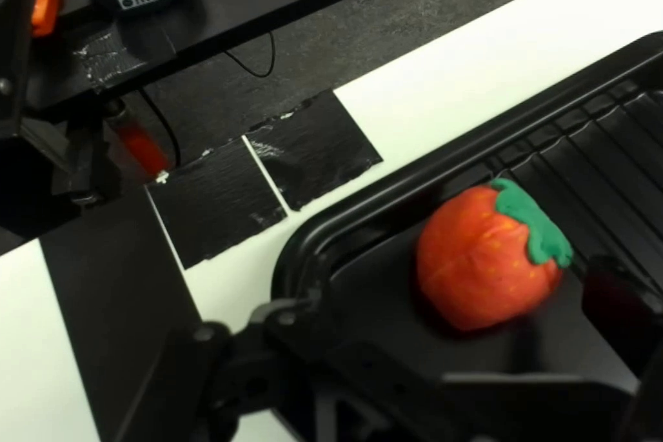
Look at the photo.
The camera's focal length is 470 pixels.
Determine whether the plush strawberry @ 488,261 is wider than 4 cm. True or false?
true

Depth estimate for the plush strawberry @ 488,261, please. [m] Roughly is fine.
0.16 m.

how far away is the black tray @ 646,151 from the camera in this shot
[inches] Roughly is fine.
It's about 9 in away.

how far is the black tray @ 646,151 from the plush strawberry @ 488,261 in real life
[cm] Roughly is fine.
Best guess: 12 cm.

